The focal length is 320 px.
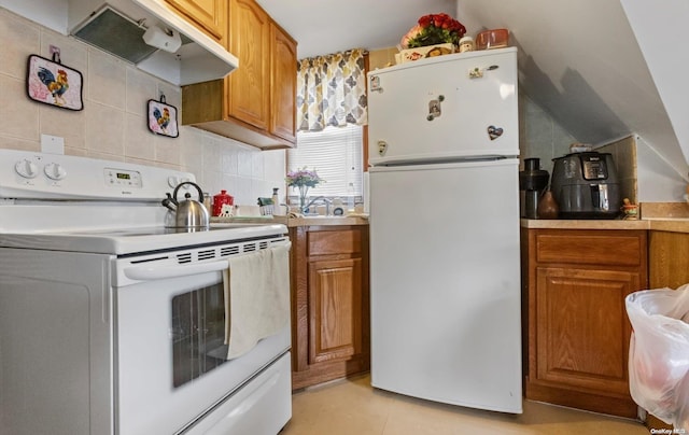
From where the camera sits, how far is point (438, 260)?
1558 millimetres

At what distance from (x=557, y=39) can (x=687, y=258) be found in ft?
3.47

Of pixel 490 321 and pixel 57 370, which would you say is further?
pixel 490 321

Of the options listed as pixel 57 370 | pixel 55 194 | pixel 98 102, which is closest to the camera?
pixel 57 370

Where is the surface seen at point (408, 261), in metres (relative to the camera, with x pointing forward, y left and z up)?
(1.61, -0.32, -0.22)

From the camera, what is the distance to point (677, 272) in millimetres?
1273

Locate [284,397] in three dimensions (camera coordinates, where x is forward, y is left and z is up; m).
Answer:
(1.38, 0.25, -0.77)

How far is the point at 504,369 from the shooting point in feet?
4.78

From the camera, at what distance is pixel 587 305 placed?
1478mm

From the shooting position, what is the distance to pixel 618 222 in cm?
141

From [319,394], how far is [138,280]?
127 cm

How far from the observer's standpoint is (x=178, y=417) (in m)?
0.88

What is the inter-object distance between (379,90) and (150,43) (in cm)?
105

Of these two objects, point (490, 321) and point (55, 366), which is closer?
point (55, 366)

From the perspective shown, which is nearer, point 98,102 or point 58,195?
point 58,195

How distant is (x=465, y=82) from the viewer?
150 centimetres

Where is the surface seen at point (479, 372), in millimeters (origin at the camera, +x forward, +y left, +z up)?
(1493, -624, -713)

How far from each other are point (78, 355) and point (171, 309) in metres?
0.21

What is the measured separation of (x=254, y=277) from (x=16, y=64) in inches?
44.4

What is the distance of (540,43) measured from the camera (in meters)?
1.62

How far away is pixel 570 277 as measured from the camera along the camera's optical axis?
150 centimetres

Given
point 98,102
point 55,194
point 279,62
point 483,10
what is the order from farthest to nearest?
point 279,62, point 483,10, point 98,102, point 55,194

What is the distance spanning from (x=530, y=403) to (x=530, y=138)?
156cm
